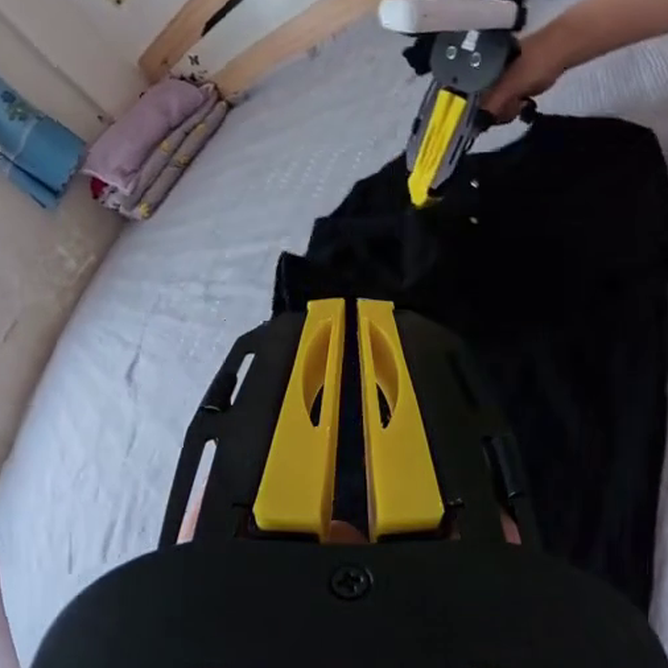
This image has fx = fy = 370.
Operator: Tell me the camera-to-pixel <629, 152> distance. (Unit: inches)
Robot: 9.7 inches
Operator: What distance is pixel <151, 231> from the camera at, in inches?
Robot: 46.8 inches
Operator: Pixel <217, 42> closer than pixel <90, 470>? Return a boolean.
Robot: false
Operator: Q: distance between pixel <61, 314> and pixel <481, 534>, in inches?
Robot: 74.3 inches
